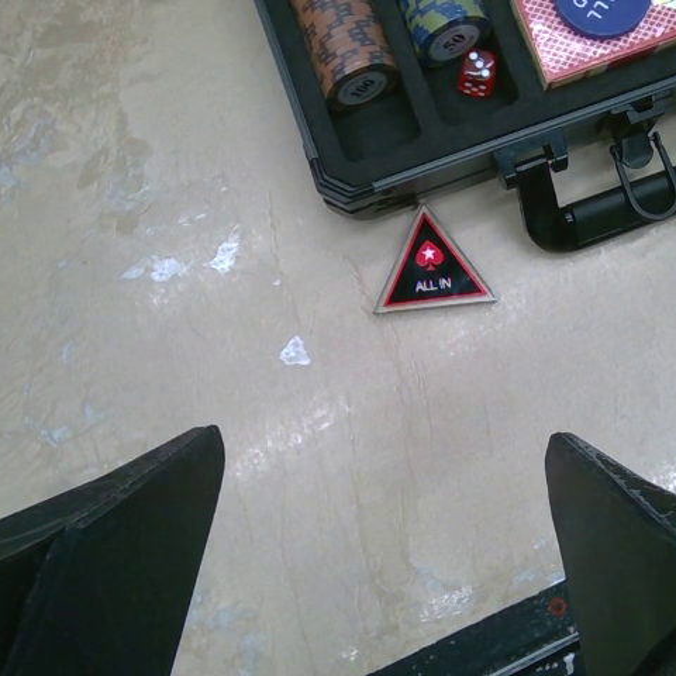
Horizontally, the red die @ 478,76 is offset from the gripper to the right.
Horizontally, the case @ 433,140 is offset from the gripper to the right.
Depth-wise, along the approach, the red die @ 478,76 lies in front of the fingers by 22 cm.
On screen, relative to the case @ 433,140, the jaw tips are lower.
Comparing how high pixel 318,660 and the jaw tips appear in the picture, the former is lower.
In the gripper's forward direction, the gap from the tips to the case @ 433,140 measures 19 cm.
